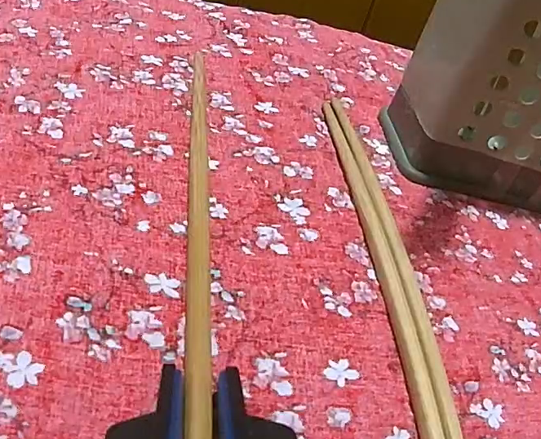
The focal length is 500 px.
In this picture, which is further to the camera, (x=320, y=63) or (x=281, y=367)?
(x=320, y=63)

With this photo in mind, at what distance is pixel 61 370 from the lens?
0.117m

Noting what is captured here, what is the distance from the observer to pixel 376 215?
0.192 meters

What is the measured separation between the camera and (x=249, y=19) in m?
0.298

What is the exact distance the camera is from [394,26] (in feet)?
4.520

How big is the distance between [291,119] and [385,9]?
4.207ft

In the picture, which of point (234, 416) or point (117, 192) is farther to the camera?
point (117, 192)

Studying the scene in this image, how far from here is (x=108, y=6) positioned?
263 millimetres

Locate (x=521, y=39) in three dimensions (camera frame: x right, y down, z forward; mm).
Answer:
(101, -72, 173)

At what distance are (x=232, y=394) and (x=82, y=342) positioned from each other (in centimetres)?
4.8

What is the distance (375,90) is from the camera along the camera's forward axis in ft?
0.901

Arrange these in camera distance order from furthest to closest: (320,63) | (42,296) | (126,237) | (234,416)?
1. (320,63)
2. (126,237)
3. (42,296)
4. (234,416)

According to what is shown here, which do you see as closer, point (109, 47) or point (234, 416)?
point (234, 416)

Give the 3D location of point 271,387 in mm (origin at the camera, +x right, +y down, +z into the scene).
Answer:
(1, 46, 133)

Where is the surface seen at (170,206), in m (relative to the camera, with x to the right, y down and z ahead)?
(-0.034, -0.005, 0.170)

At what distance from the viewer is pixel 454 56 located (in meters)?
0.194

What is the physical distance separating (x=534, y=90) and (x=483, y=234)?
0.225 feet

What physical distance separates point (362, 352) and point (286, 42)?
19.9cm

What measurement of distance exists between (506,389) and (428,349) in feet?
0.125

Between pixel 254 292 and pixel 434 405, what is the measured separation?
66 mm

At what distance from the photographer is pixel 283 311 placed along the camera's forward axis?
6.00 inches

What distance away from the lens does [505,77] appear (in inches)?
7.38

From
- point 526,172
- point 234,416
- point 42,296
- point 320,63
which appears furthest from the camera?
point 320,63
